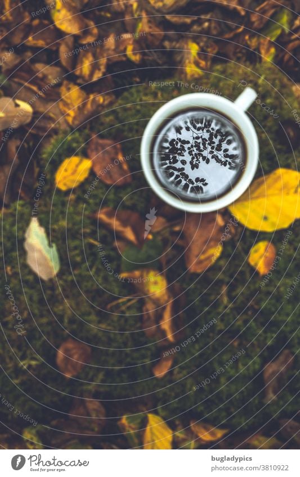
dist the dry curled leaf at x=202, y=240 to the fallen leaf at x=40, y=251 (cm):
13
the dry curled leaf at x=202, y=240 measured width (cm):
3
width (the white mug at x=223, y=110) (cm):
9
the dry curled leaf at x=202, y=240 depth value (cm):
56
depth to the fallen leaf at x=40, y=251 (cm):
57
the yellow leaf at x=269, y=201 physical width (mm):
45
